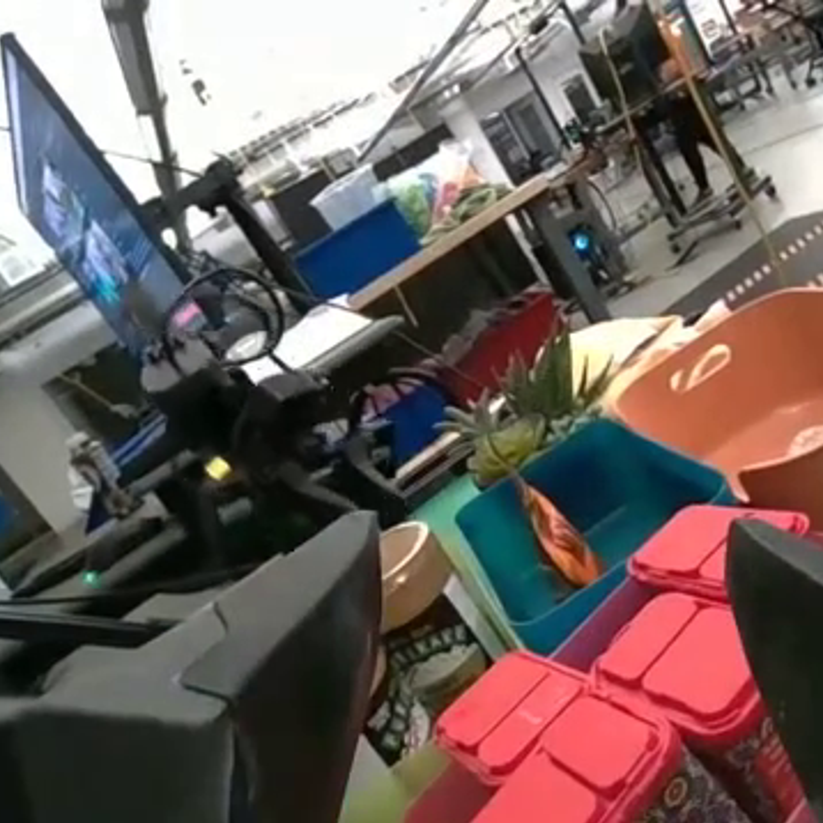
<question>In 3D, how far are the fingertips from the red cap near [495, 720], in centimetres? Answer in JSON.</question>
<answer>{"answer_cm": 15.8}</answer>
